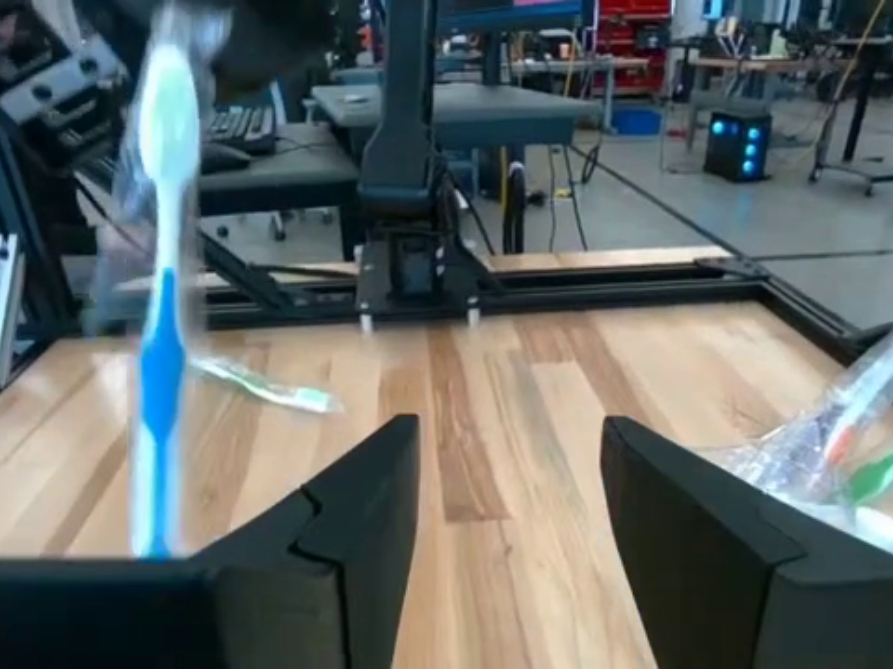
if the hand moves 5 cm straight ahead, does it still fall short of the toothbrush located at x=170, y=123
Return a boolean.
True
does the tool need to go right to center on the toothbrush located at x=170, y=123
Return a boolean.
False
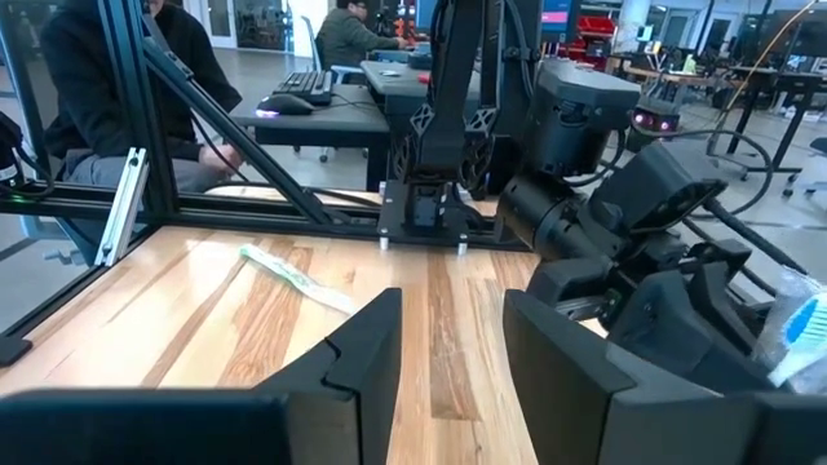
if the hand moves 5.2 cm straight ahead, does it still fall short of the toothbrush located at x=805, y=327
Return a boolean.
True
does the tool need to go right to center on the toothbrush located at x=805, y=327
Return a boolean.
True
